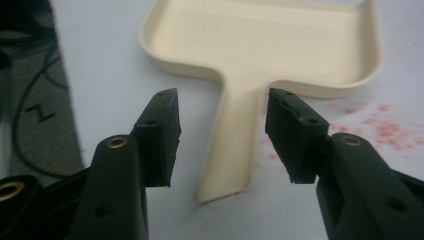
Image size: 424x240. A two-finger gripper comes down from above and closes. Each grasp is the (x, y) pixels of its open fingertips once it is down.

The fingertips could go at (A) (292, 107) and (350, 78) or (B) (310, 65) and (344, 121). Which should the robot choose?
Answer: B

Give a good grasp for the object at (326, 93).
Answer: [[320, 74], [333, 110]]

